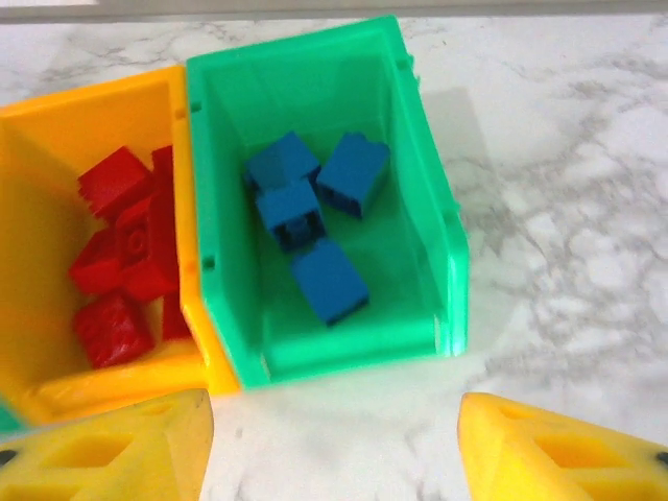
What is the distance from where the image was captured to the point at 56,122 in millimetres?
242

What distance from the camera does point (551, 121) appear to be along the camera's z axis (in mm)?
281

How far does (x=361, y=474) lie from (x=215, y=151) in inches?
7.63

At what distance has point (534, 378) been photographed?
0.767 ft

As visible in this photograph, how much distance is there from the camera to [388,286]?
0.842 feet

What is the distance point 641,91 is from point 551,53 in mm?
65

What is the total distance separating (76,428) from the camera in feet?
0.233

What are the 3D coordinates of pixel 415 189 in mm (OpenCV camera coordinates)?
(44, -34, 219)

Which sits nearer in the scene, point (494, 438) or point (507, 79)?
point (494, 438)

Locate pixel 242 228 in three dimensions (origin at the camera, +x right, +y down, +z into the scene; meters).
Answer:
(-0.053, -0.015, 0.241)

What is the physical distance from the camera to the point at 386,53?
0.727 feet

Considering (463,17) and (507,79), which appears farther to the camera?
(463,17)

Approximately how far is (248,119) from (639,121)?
262 mm

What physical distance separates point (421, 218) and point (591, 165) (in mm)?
137

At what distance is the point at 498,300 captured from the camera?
249 mm

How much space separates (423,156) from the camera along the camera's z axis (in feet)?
0.646

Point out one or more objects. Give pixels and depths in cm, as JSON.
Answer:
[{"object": "orange-yellow bin", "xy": [52, 136], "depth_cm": 25.1}]

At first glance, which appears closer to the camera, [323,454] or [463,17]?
[323,454]
